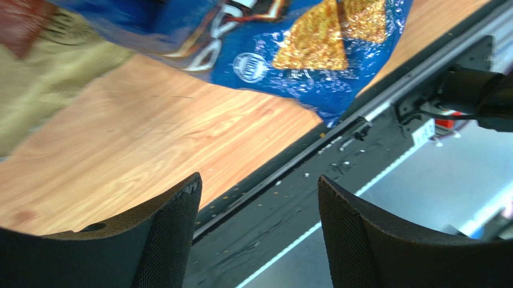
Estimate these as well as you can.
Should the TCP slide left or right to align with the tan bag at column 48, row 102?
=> left
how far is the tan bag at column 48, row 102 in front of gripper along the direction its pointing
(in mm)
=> about 61 mm
